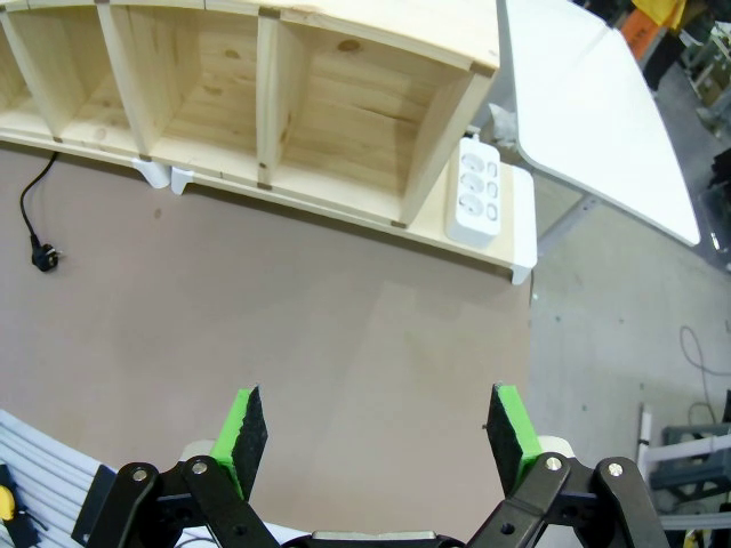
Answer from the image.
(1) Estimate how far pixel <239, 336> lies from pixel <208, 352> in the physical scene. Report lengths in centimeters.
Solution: 4.5
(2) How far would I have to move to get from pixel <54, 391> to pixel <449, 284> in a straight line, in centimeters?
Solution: 58.4
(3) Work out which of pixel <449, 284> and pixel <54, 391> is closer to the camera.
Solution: pixel <54, 391>
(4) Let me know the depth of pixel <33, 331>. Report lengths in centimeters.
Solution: 44.2
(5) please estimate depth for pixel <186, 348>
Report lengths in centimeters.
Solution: 48.9
